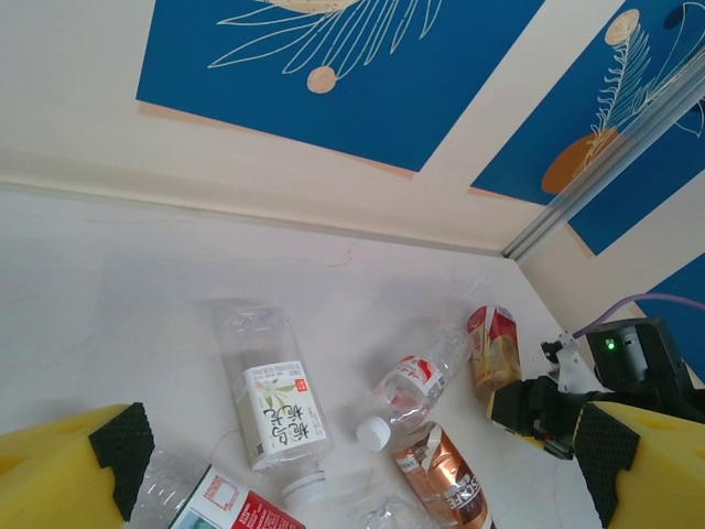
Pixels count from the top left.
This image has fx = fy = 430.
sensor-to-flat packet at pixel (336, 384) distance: can't see any flat packet
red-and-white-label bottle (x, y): (413, 380)
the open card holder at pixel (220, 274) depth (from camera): not in view
